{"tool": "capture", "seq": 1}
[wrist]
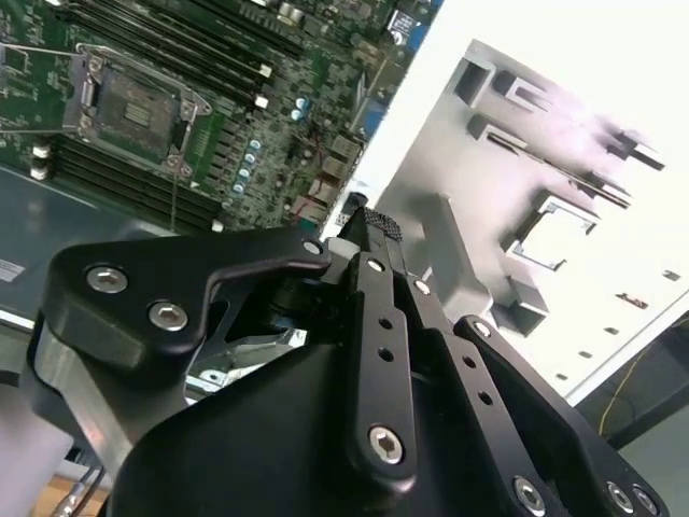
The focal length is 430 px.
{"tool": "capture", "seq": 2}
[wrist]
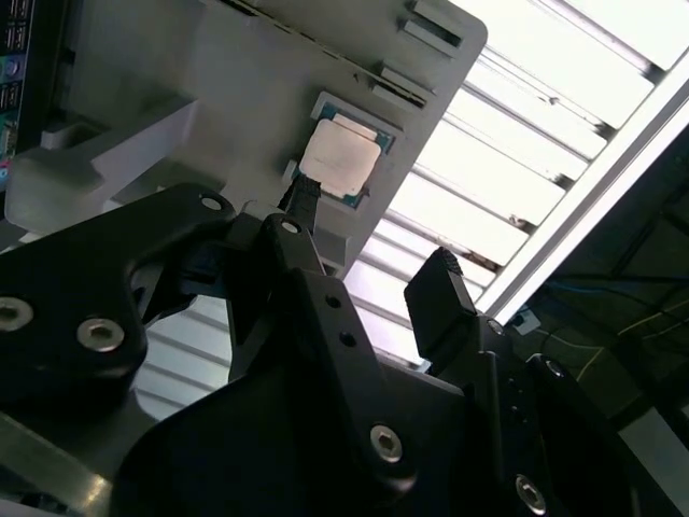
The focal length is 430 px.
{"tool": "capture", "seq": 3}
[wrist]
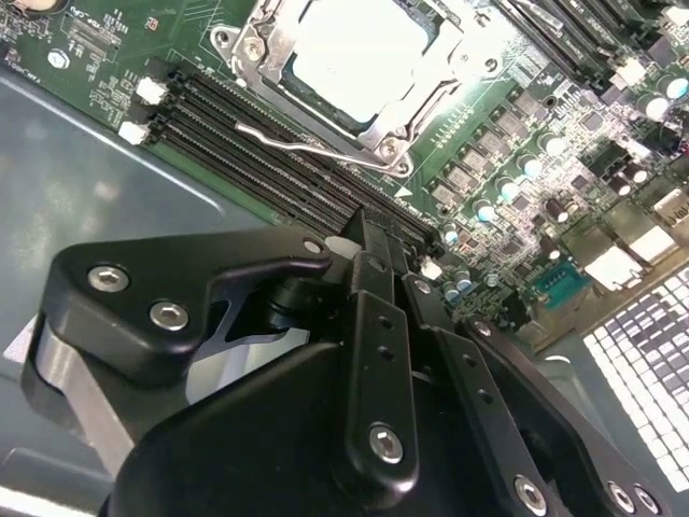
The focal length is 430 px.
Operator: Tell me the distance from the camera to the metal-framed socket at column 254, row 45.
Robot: 169 mm.
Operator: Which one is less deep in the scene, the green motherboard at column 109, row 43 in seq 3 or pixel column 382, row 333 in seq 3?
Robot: Pixel column 382, row 333 in seq 3.
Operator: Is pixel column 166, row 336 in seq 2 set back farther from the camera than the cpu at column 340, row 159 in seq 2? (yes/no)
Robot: Yes.
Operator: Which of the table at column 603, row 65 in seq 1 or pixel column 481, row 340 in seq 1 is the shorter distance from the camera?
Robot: Pixel column 481, row 340 in seq 1.
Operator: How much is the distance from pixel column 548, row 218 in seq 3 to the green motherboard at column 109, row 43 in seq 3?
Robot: 216 mm.
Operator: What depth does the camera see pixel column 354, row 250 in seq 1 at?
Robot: 138 mm.
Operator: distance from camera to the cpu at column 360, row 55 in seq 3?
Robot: 167 mm.
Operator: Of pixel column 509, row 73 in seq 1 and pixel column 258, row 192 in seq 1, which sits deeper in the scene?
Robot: Pixel column 258, row 192 in seq 1.
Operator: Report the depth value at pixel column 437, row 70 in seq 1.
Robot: 167 mm.
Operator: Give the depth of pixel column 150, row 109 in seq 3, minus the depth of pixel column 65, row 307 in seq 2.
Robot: 109 mm.
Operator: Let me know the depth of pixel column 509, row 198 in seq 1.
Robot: 370 mm.
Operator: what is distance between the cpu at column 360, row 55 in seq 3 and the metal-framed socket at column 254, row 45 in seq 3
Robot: 42 mm.
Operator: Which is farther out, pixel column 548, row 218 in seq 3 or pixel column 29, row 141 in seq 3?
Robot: Pixel column 548, row 218 in seq 3.
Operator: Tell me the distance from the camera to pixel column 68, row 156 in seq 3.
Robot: 189 mm.
